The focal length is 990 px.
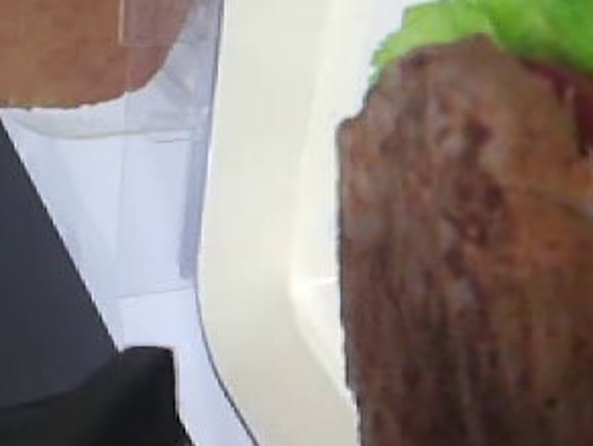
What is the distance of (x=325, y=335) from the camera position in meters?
0.279

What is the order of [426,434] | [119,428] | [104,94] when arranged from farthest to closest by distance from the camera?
[104,94] > [426,434] > [119,428]

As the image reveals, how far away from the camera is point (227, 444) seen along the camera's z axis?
35.8 centimetres

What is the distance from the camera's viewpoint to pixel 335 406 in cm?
26.8

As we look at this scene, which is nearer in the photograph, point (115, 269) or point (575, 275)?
point (575, 275)

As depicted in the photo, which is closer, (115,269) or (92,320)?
(115,269)

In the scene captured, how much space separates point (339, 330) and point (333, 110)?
0.061 metres

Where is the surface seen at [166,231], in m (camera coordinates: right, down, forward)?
(-0.048, 0.003, 0.375)

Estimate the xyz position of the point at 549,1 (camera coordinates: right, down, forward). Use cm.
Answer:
(3.5, -3.1, 13.4)

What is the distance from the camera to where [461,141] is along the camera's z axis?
0.114 metres

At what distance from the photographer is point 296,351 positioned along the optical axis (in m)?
0.283

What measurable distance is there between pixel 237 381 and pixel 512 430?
0.174 m

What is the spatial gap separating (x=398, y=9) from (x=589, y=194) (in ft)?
0.397

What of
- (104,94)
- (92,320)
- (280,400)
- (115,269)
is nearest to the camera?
(280,400)

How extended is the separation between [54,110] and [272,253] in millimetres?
84

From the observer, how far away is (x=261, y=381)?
276mm

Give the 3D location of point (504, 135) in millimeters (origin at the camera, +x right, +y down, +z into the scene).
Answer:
(23, -10, 109)

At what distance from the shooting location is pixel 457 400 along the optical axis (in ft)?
0.377

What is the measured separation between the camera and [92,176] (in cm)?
47.1

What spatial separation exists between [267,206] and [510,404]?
0.573 feet

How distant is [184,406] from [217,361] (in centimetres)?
12.4

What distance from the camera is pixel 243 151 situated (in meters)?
0.267

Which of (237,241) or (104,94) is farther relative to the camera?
(104,94)
